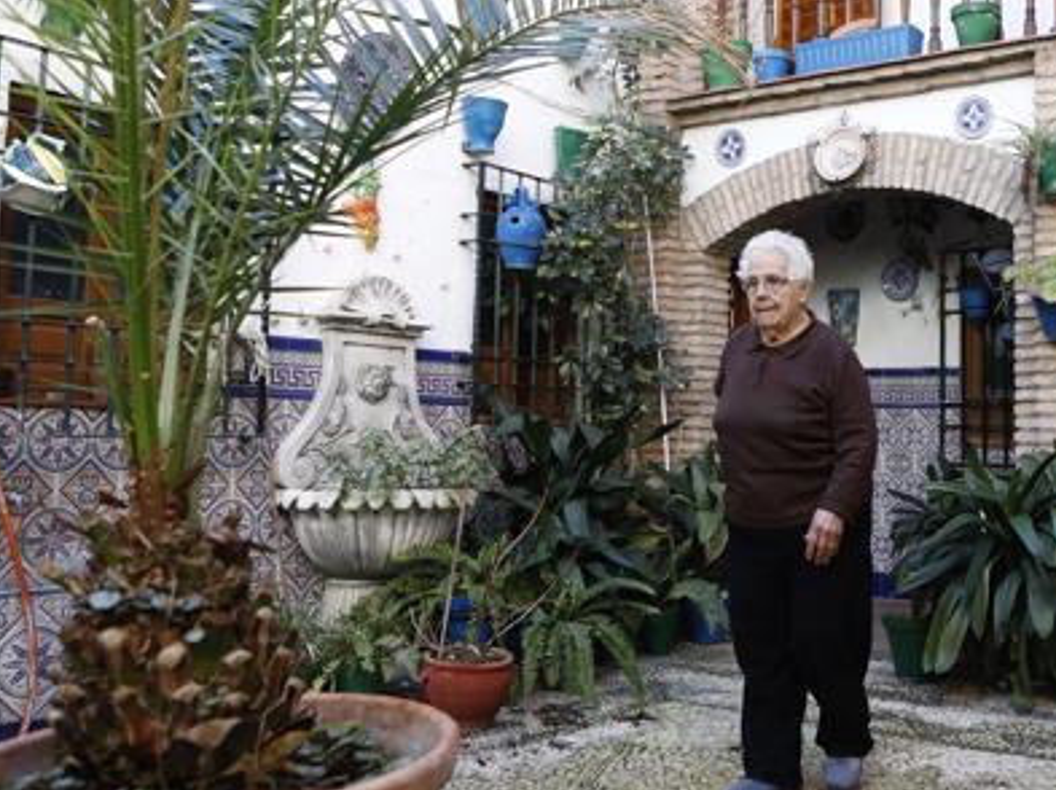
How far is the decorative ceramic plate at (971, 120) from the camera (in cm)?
629.7
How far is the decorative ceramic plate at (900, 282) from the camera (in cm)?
796.9
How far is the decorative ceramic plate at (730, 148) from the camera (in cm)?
723.0
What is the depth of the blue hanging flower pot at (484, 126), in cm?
639.5
